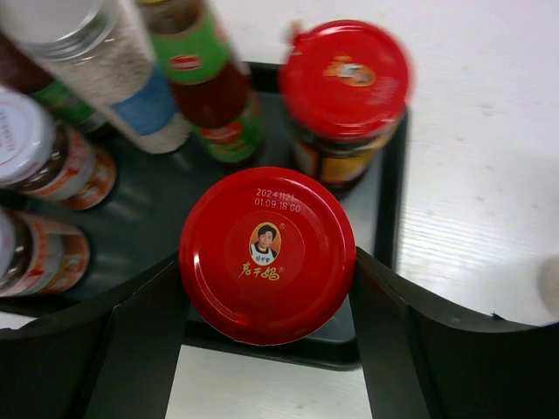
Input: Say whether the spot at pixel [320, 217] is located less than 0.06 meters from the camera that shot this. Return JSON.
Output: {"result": false}
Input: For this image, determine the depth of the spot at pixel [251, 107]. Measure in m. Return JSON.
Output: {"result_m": 0.233}
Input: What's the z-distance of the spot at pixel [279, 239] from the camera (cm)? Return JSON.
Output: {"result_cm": 12.8}
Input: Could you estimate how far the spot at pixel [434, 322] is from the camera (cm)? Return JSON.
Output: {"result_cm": 6.8}
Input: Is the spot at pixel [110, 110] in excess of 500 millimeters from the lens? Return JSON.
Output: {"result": false}
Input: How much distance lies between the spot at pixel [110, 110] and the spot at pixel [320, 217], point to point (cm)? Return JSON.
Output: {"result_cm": 18.0}
